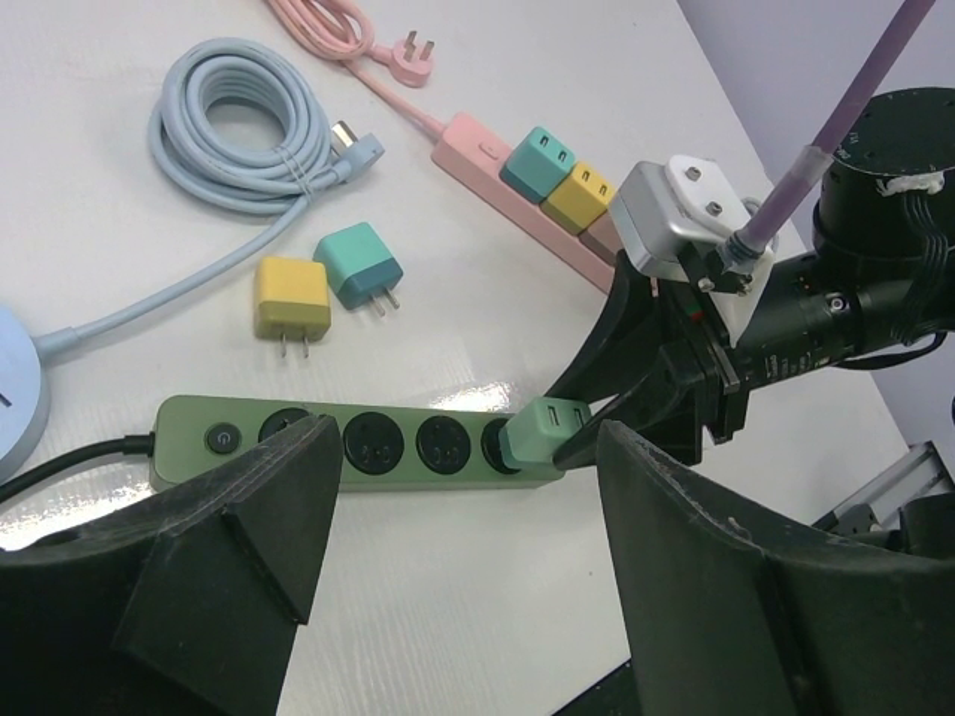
Input: If the teal adapter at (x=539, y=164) got shoved away from the plug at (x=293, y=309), would it move to the right from the camera's view?
Output: Yes
Input: Suppose the plug gets bumped rightward in the photo. Does that move it toward the centre?
Output: Yes
Input: Swiping the teal adapter away from the gripper: left or right, from the camera's view?
Output: Right
